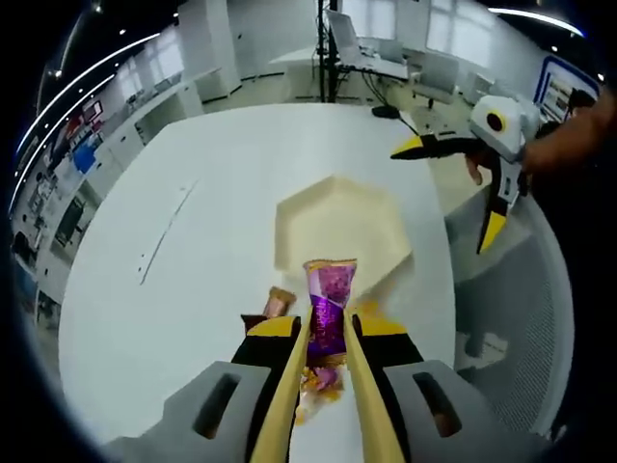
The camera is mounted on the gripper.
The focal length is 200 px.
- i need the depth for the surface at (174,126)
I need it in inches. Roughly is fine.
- The surface at (174,126) sits about 29 inches away.
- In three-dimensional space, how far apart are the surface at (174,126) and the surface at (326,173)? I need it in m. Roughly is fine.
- Somewhere around 0.92 meters.
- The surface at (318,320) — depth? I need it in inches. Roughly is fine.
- 5 inches from the camera.
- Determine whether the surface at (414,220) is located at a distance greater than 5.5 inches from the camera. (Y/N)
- Y
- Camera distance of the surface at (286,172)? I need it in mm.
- Approximately 429 millimeters.
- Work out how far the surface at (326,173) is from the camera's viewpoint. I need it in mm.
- Its depth is about 421 millimeters.
